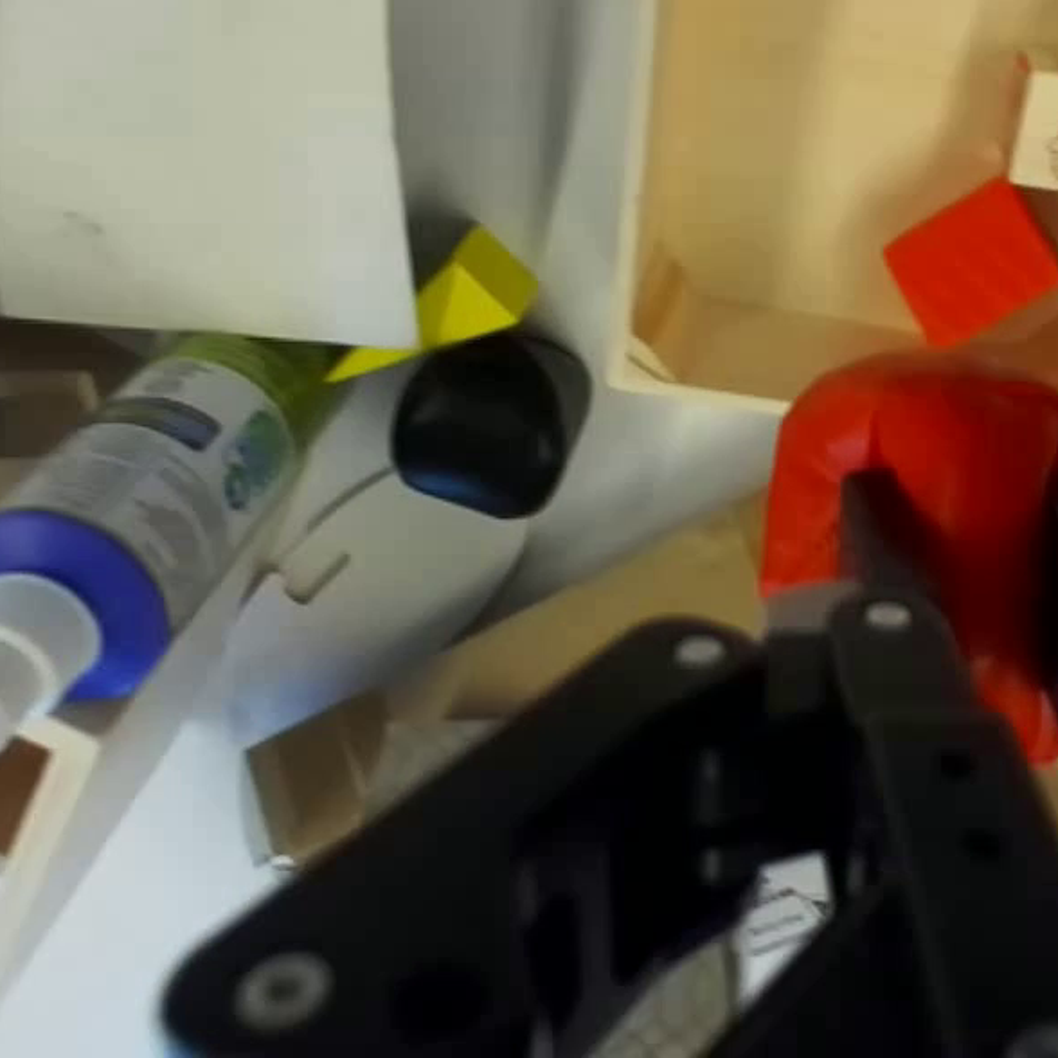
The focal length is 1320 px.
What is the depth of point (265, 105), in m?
0.327
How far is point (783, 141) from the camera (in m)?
0.371
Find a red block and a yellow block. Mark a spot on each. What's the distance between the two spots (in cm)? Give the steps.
Red block: at (970, 260), depth ≈ 35.2 cm
Yellow block: at (474, 299), depth ≈ 37.0 cm
Gap across the image ≈ 13.6 cm
Depth gap = 37.0 - 35.2 = 1.8 cm
Straight-line distance = sqrt(gap across the image^2 + depth gap^2) = sqrt(13.6^2 + 1.8^2) = 13.7 cm
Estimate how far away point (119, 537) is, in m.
0.295
